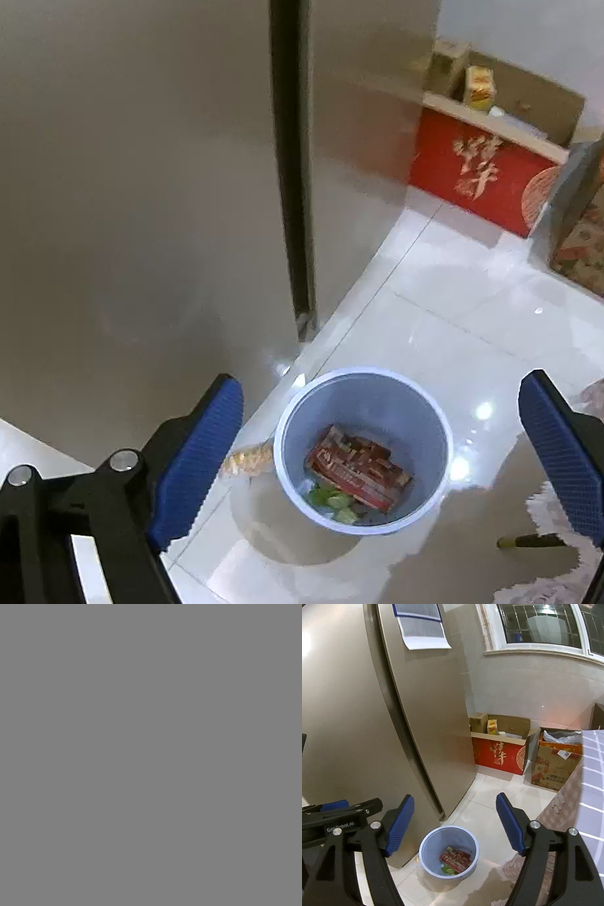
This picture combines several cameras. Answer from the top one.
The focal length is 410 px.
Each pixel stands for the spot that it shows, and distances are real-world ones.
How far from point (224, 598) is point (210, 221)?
0.69 meters

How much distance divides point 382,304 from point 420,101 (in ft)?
1.56

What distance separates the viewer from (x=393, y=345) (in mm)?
893

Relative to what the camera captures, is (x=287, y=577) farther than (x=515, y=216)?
No

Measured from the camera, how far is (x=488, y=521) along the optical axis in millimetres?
659

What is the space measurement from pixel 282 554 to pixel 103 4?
82.0 centimetres

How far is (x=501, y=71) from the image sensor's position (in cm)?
90.8

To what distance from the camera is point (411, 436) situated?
2.109 ft

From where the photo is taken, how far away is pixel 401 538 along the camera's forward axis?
0.67 m

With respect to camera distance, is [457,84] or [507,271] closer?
[457,84]

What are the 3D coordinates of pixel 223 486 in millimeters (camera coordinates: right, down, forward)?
(-170, 367, 746)

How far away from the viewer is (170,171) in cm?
32.8

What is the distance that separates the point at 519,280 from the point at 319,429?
26.27 inches

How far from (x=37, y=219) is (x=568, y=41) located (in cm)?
116.1

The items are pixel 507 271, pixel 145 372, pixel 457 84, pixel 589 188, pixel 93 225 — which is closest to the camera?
pixel 93 225

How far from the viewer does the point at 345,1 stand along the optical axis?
0.37 meters

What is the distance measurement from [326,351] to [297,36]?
0.66 meters

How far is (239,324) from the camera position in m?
0.58

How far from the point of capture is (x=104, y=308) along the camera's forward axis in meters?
0.35

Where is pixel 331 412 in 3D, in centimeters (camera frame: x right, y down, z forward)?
(4.6, 18.9, 68.1)

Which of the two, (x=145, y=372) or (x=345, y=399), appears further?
(x=345, y=399)

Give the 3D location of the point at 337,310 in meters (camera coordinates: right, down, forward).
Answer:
(0.084, 0.020, 0.958)

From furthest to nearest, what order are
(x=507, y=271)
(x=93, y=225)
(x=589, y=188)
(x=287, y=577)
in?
(x=507, y=271)
(x=589, y=188)
(x=287, y=577)
(x=93, y=225)
